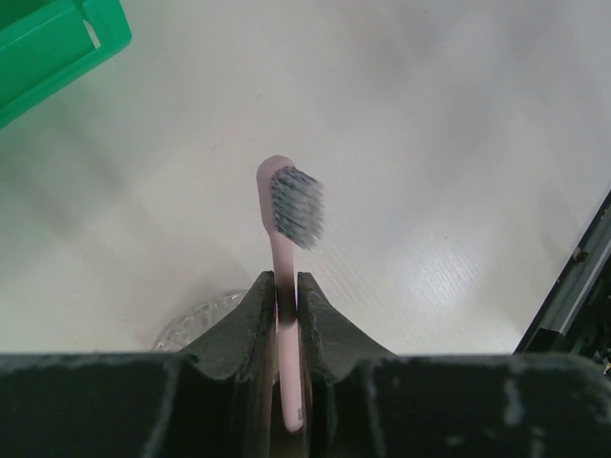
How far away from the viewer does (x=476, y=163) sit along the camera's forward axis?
33.2 cm

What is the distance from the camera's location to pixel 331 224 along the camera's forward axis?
262 mm

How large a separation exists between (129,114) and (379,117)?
0.159m

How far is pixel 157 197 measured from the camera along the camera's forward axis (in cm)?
20.6

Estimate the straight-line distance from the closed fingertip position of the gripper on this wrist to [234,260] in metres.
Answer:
0.086

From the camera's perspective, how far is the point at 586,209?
1.393 feet

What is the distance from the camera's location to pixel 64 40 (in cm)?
15.0

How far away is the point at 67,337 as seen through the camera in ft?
0.614

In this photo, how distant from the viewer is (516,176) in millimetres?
360

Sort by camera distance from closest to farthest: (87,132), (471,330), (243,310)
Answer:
(243,310) → (87,132) → (471,330)

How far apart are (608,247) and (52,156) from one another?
0.513 m

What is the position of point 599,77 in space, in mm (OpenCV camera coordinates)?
(298, -154, 425)

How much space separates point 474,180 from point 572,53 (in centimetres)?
18.8

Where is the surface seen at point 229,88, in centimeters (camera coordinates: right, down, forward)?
(-4.2, -7.7, 22.4)

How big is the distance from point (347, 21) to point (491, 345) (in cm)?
28.1

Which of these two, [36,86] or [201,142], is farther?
[201,142]

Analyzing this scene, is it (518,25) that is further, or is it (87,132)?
(518,25)

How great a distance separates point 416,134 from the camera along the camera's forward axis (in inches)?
11.68

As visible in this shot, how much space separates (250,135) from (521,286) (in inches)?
11.19

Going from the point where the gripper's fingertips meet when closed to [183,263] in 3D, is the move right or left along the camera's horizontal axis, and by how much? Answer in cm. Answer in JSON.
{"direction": "left", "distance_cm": 5.7}

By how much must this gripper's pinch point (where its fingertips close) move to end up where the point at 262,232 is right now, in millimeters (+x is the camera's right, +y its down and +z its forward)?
(-18, -16, 88)

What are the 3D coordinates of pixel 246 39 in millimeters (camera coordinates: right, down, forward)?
(-33, -106, 227)

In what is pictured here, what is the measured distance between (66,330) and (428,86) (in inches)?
10.87

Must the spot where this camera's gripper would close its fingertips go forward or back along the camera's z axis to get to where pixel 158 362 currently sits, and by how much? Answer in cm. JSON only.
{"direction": "back", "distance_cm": 11.6}

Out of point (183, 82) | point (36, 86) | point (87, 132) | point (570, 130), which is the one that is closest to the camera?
point (36, 86)

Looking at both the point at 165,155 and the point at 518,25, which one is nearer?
the point at 165,155

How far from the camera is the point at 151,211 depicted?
20.5 cm
